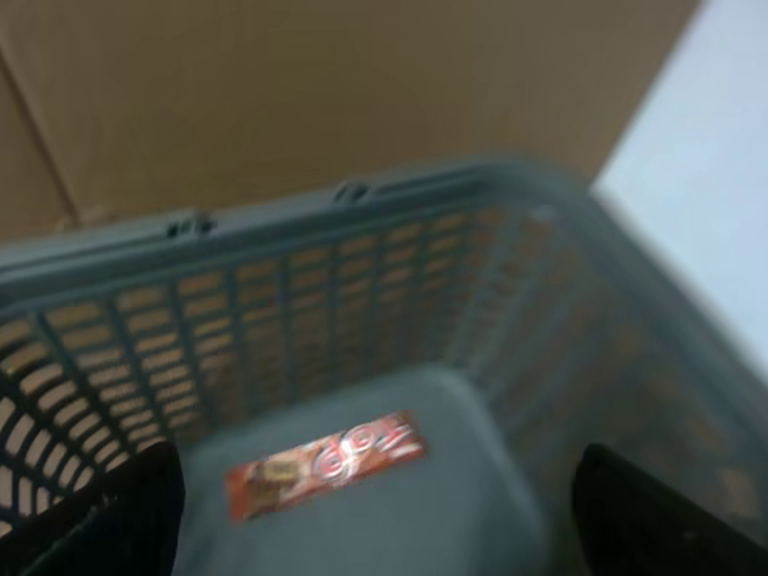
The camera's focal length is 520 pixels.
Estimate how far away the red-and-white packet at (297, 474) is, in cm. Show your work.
Actual span ≈ 17.0 cm
Edges: (230, 498), (416, 434)
Apparent span = sqrt((416 - 230)^2 + (498 - 434)^2) = 197 px
Depth = focal length * actual span / apparent span = 520 * 17.0 / 197 = 44.9 cm
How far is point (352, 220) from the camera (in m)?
0.344
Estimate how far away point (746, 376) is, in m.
0.289
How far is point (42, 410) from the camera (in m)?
0.339
